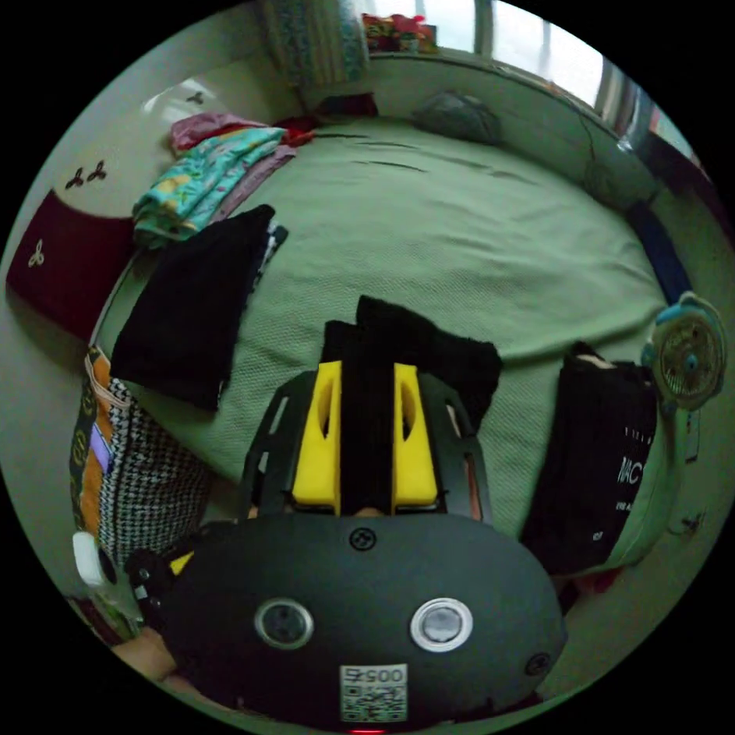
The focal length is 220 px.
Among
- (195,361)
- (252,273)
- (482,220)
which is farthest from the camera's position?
(482,220)

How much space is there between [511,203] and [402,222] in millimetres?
404

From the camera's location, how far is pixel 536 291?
14.30 inches

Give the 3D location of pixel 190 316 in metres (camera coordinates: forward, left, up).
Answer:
(0.318, 0.325, 0.095)

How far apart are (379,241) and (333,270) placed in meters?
0.121

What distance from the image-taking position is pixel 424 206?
0.452 m

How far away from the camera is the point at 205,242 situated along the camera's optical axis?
13.64 inches

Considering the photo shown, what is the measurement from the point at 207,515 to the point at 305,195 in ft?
4.438

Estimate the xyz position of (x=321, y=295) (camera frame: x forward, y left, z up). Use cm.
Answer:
(38.5, 8.5, 13.4)

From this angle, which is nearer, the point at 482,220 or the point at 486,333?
the point at 486,333

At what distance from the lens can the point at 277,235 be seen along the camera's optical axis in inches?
16.43

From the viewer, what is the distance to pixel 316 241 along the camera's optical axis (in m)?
0.431

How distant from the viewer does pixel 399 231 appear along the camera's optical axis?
42.5 centimetres

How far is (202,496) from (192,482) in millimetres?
130

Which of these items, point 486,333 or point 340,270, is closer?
point 486,333

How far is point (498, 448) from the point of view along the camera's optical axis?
296mm

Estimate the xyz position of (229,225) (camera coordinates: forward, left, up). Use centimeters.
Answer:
(36.4, 30.3, 31.2)

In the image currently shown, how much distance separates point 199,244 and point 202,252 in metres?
0.038

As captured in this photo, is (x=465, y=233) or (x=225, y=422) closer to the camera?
(x=225, y=422)

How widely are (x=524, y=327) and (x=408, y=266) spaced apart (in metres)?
0.254

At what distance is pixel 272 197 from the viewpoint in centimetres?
53.1

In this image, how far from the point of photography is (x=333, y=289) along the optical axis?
15.26 inches

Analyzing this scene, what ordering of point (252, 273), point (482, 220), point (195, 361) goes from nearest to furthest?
point (195, 361)
point (252, 273)
point (482, 220)
